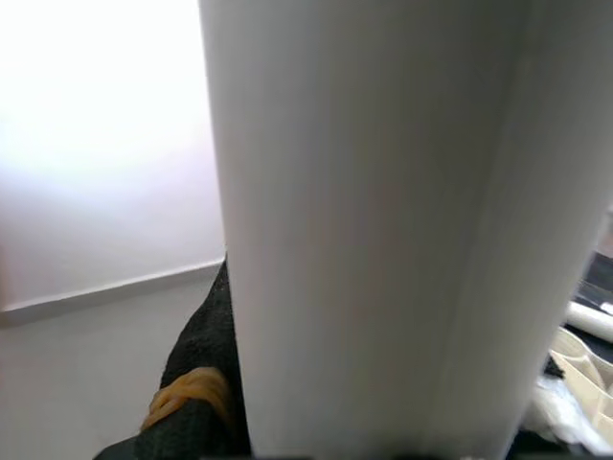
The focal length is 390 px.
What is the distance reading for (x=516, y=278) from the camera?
0.047 meters

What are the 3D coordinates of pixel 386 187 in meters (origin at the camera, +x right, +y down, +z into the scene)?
(0.009, -0.004, 0.044)

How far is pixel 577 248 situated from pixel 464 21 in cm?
3.1

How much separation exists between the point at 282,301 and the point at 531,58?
1.58 inches

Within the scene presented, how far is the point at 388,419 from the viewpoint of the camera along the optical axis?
0.050 meters

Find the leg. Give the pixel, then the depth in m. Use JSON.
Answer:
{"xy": [374, 220], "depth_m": 0.045}

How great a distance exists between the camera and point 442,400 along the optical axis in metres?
0.050

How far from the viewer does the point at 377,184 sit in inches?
1.75

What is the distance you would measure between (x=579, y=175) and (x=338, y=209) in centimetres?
2.8

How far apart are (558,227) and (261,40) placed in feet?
0.136

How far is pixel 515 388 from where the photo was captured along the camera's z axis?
0.052m

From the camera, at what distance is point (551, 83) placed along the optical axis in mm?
43

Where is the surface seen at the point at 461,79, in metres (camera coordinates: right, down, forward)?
(0.017, -0.016, 0.042)

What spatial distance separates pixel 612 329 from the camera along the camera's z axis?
40.9cm

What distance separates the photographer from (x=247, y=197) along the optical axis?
0.048 m
